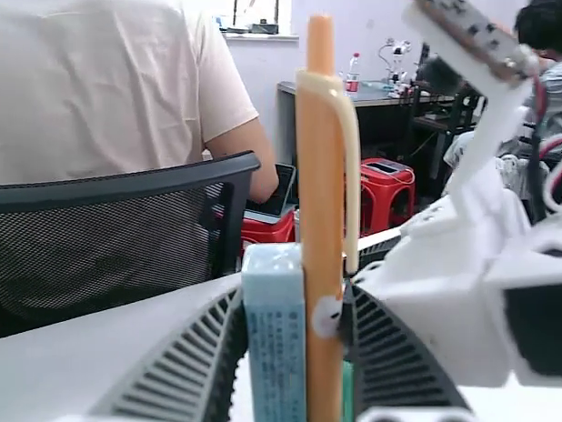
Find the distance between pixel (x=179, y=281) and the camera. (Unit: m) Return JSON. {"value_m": 0.559}
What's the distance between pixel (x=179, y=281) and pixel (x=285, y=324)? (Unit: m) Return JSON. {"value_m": 0.472}
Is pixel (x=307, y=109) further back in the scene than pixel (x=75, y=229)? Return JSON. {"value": false}
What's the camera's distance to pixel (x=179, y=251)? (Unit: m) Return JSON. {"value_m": 0.534}
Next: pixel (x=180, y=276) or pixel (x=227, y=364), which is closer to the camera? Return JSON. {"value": "pixel (x=227, y=364)"}
